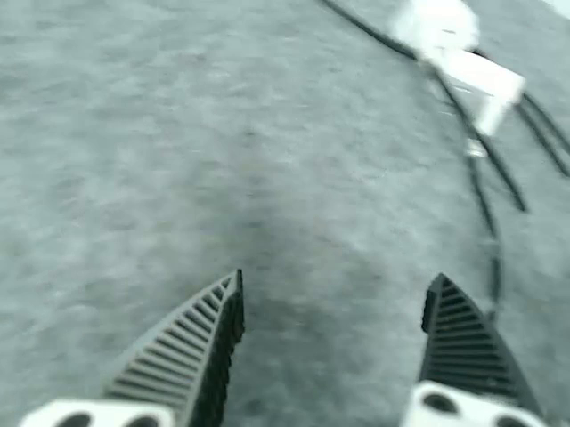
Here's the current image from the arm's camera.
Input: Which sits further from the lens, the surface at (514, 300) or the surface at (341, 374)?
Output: the surface at (514, 300)
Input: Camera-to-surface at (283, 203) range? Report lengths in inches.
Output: 7.3 inches
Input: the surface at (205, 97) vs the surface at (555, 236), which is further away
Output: the surface at (555, 236)
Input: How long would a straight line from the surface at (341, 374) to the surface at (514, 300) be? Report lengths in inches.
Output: 4.7 inches
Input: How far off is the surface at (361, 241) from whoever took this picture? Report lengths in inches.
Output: 7.7 inches
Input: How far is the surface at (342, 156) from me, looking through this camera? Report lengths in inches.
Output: 8.4 inches
